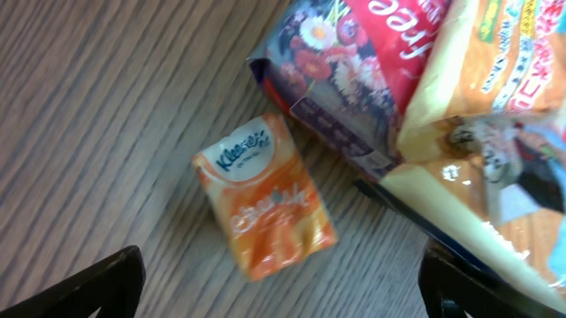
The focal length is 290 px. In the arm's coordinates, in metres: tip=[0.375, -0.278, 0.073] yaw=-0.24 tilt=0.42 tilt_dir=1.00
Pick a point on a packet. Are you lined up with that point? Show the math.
Packet: pixel (339, 58)
Spot straight below the gripper: (261, 210)
Gap right in the picture ≈ 0.026 m
Gap up in the picture ≈ 0.073 m
Picture right, in the arm's axes = (cos(yaw), sin(yaw)) = (cos(-0.24), sin(-0.24)) = (0.971, -0.238)
Picture up, in the arm's axes = (-sin(yaw), cos(yaw)) = (0.238, 0.971)
Move = gap right × picture right + gap up × picture up = 0.026 × (0.971, -0.238) + 0.073 × (0.238, 0.971) = (0.043, 0.065) m
New position = tip + move = (0.375, -0.278) + (0.043, 0.065) = (0.418, -0.213) m
Length of the move = √(0.043² + 0.065²) = 0.078 m
Lined up (within 0.02 m)? 0.078 ≥ 0.02, so no
